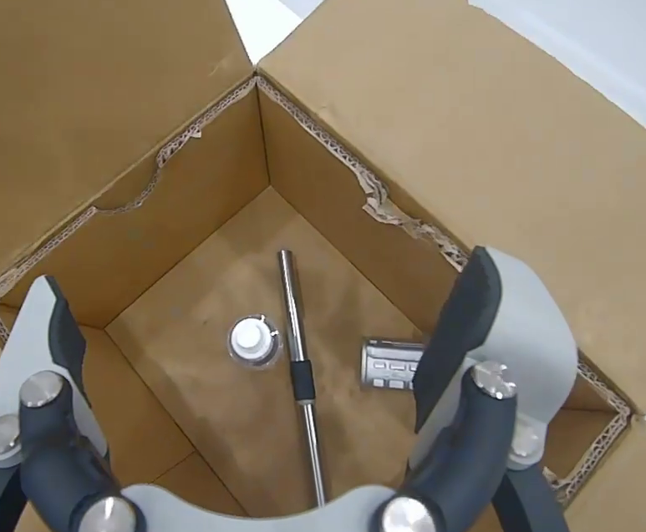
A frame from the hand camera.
**Along the camera's viewing axis, how much farther is the metal rod at (301, 372) than point (292, 81)?**
Just about 0.094 m.

**camera to the small spray bottle at (252, 341) distance pls**
Maybe 0.330 m.

**Guess how far point (582, 143) is from the lens.**
0.247 m from the camera.

**Pick the farther one: the ribbed metal cylinder at (389, 365) or point (593, 37).**
It's point (593, 37).

**Give the depth of point (135, 524) relative to the camera.**
Point (135, 524) sits about 0.060 m away.

**distance from the ribbed metal cylinder at (389, 365) to the metal rod at (301, 372)?**
Just about 0.075 m.

**Can you estimate how far the small spray bottle at (252, 341) is from point (593, 37)?**
That's roughly 1.469 m.

